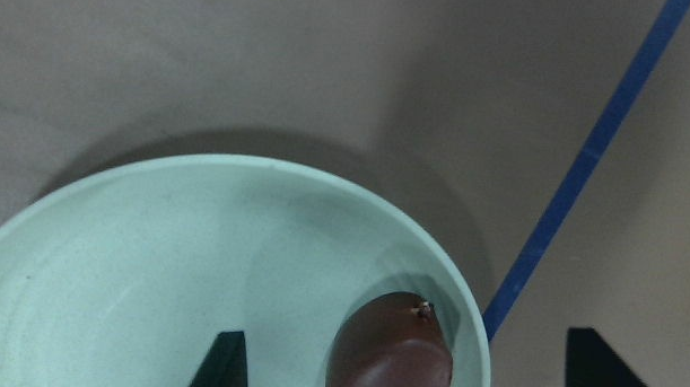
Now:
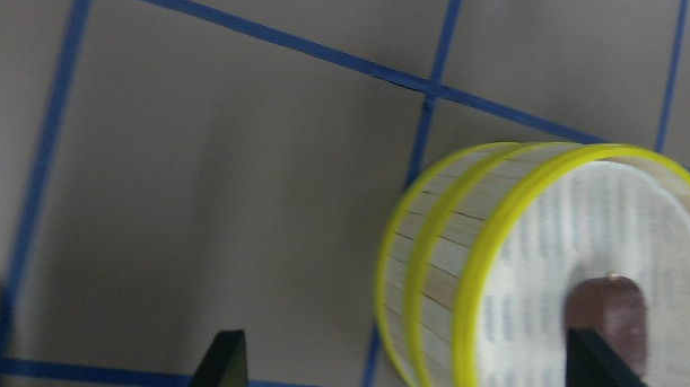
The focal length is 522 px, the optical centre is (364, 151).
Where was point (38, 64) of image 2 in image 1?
[646, 4]
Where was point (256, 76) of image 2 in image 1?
out of view
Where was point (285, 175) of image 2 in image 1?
out of view
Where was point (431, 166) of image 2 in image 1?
out of view
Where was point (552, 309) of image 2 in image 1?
out of view
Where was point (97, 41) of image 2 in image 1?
out of view
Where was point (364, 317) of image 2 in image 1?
out of view
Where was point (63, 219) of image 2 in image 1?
[595, 236]
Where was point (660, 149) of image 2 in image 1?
out of view
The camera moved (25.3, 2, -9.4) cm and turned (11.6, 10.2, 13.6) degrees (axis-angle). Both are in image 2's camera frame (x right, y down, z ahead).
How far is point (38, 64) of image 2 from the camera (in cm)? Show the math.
Same point in image 1: (646, 4)
Lens distortion: small
Without the rotation = (646, 4) rotated by (-11.6, -10.2, -13.6) degrees = (502, 74)
Shift in x = 502 - 38 = 464 px
Pixels from centre = 502 - 364 = 138 px
Depth = (focal length * move right - pixels from centre * move ahead) / shift = (522 * 25.3 - 138 * (-9.4)) / 464 = (13206.6 - (-1297.2)) / 464 = 14503.8 / 464 = 31.3 cm
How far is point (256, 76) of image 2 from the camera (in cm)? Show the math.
Same point in image 1: out of view, so can't triangulate
Estimated depth ≈ 35.8 cm
